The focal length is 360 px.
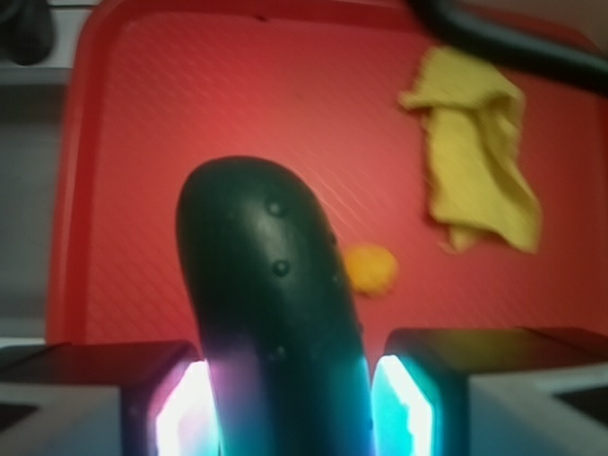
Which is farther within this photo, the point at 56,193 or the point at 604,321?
the point at 604,321

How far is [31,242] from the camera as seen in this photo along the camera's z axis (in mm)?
210

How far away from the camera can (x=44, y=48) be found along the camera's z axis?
212 millimetres

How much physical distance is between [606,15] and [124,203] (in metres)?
0.383

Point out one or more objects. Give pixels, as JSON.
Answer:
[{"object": "plastic pickle", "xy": [275, 344]}]

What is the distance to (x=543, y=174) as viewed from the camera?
267 mm

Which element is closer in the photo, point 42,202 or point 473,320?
point 42,202

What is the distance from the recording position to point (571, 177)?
0.890 feet

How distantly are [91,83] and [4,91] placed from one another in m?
0.067

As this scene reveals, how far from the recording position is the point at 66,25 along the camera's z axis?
221 millimetres

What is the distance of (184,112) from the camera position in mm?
228

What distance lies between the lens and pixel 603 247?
10.71 inches

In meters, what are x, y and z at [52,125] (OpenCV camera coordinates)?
(-0.165, -0.068, 0.217)

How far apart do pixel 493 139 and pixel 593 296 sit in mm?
147

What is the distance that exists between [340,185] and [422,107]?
0.266 feet

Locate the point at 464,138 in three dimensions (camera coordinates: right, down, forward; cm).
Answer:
(10.9, -6.1, 24.6)

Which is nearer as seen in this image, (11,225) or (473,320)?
(11,225)

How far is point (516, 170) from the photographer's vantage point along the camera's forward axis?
9.65 inches
